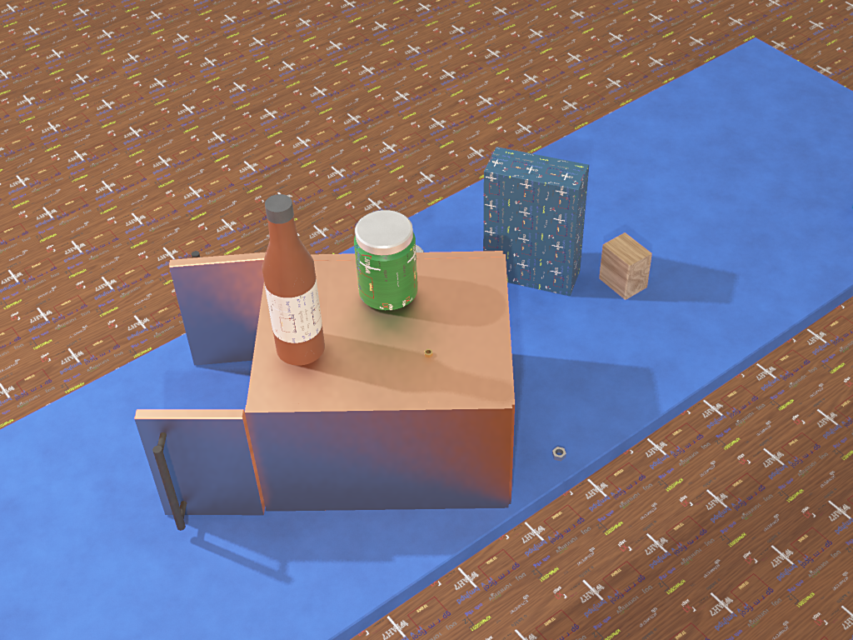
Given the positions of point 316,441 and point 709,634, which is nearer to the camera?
point 316,441

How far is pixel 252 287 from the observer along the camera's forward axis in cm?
160.8

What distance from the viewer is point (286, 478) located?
147.8 cm

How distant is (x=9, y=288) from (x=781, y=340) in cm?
200.3

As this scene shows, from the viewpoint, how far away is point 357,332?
4.831 ft

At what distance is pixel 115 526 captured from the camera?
1519mm

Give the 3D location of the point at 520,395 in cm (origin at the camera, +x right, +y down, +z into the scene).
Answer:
(13.1, 10.5, 165.3)

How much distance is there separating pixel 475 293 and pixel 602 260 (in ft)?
1.115

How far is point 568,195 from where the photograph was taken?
5.417 feet

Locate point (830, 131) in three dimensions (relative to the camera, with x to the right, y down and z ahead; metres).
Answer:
(0.700, -0.327, 2.052)

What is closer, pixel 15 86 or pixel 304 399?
pixel 304 399

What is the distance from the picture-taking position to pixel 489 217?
1730 mm

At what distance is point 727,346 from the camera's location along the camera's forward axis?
67.21 inches

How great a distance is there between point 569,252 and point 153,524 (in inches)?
27.39

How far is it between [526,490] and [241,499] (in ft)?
1.202

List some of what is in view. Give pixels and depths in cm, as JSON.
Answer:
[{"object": "jar", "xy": [386, 260], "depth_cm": 143.0}, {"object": "bottle", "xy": [291, 287], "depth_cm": 134.4}]

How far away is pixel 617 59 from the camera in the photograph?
3.607 metres

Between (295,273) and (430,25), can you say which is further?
(430,25)
